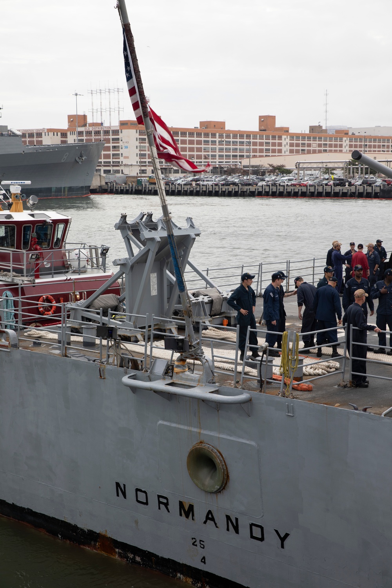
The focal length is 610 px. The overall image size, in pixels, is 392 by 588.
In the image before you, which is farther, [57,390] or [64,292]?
[64,292]

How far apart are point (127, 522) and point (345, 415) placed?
13.6ft

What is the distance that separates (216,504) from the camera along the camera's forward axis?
325 inches

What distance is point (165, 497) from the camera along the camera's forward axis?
8.80 m

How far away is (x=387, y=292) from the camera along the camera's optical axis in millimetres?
9633

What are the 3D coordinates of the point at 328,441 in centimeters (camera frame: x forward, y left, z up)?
(721, -156, -174)

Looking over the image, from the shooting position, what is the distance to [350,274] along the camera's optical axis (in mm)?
14656

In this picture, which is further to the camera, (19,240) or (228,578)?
(19,240)

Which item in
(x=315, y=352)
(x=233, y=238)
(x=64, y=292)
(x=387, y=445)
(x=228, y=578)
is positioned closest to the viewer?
(x=387, y=445)

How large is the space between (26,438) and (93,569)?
7.91ft

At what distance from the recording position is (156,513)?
29.3ft

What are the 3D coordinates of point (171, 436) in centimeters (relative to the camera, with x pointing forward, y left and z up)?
(859, 34, -201)

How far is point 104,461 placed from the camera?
9391 millimetres

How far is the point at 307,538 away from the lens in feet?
24.6

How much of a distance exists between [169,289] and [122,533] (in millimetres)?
4508

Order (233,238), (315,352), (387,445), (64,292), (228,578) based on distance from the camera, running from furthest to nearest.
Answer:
(233,238) → (64,292) → (315,352) → (228,578) → (387,445)

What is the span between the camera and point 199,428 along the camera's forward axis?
8.30 meters

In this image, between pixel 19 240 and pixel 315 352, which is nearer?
pixel 315 352

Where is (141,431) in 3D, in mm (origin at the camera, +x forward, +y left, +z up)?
(8906, 799, -2001)

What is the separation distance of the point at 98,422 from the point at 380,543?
4410mm

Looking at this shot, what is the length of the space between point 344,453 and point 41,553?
597 cm

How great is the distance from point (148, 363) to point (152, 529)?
2.43 meters

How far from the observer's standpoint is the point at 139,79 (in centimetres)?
794
